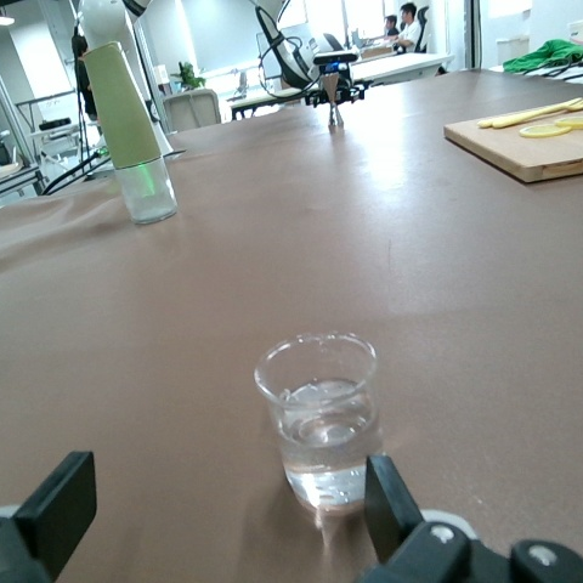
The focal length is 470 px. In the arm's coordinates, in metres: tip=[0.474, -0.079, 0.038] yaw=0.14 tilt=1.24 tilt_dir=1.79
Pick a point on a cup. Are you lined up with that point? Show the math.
Cup: at (315, 377)
Where the gripper would land if lowered straight down: (263, 545)
Gap right in the image ≈ 0.032 m
Gap up in the image ≈ 0.096 m
Image right, in the arm's axes = (cos(yaw), sin(yaw)) = (cos(0.14), sin(0.14)) = (0.990, 0.140)
Image up, in the arm's axes = (-sin(yaw), cos(yaw)) = (-0.140, 0.990)
Move = gap right * image right + gap up * image up = 0.032 * (0.990, 0.140) + 0.096 * (-0.140, 0.990) = (0.018, 0.100) m
Goal = tip + move = (0.474, -0.079) + (0.018, 0.100) = (0.492, 0.021) m
Length of the move = sqrt(0.018^2 + 0.100^2) = 0.102 m
Lined up (within 0.02 m)? 0.102 >= 0.02, so no
